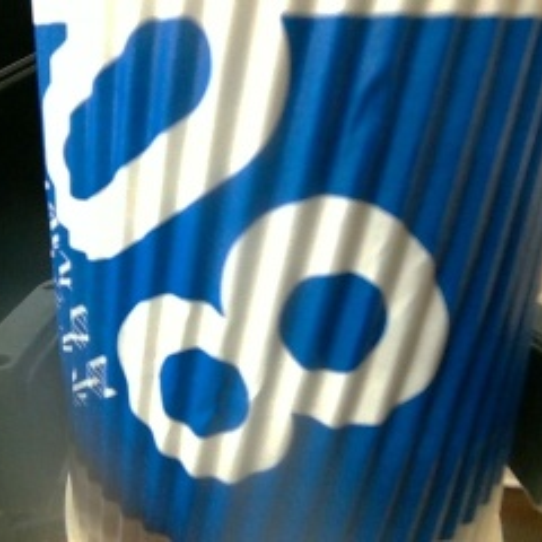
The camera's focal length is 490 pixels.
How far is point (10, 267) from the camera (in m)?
1.20
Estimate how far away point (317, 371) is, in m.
0.05
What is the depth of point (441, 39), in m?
0.04
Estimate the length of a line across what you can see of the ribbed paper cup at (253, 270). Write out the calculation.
Actual size ≈ 5.6 cm
Opposite edges: (55, 270), (536, 270)
Size in pixels = 536 − 55 = 481 px
